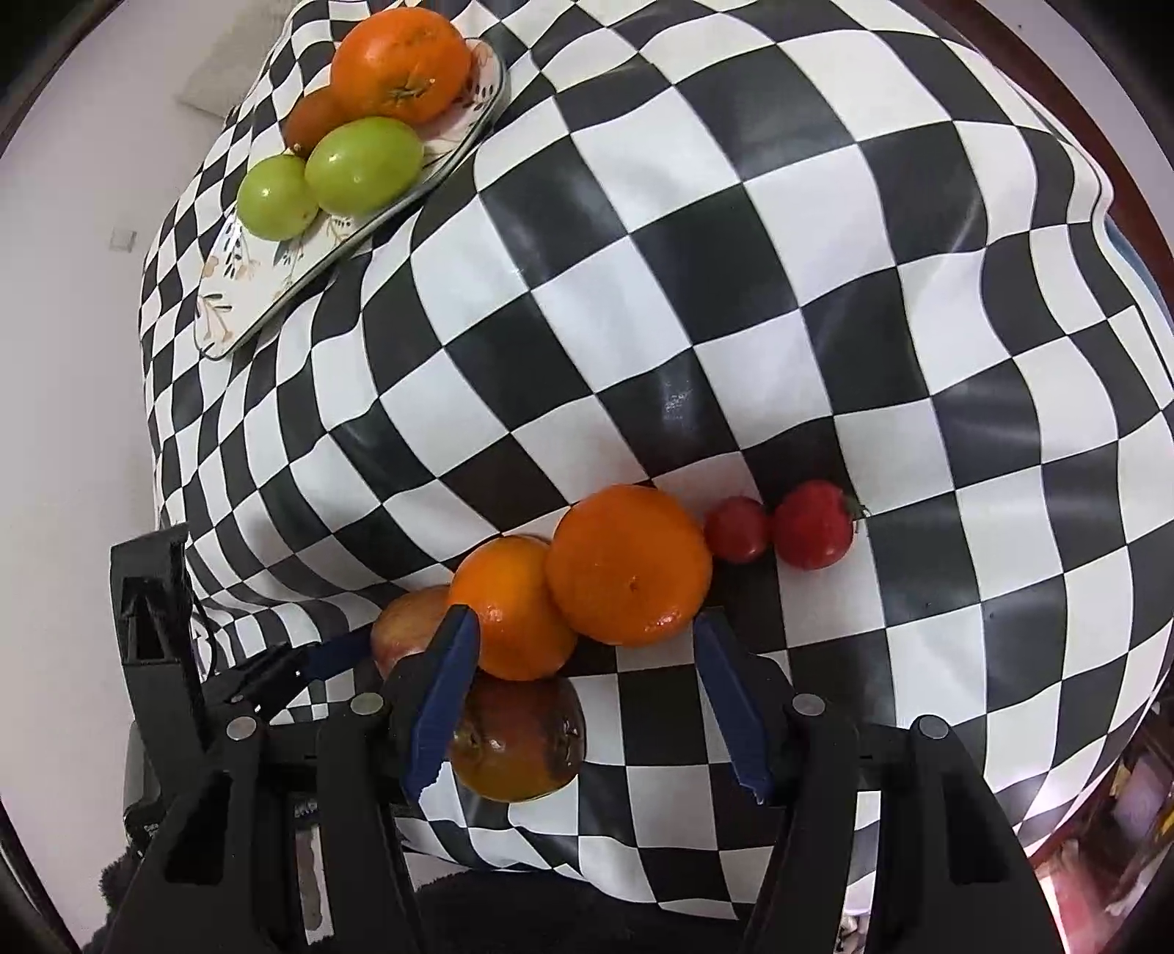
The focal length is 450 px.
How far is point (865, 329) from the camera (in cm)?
11.5
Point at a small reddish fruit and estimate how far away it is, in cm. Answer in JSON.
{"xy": [817, 518], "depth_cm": 14.4}
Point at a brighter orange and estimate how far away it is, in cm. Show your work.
Location: (629, 564)
Edges: (552, 594), (703, 538)
Size in pixels = sqrt((703 - 552)^2 + (594 - 538)^2) = 161 px
True size: about 6.2 cm
Distance = focal length * true size / size in pixels = 450 * 6.2 / 161 = 17.3 cm
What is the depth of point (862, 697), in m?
0.135
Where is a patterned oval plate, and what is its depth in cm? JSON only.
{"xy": [250, 279], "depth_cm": 24.7}
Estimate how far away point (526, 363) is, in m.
0.155
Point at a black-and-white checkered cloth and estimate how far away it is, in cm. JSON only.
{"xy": [739, 246], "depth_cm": 11.6}
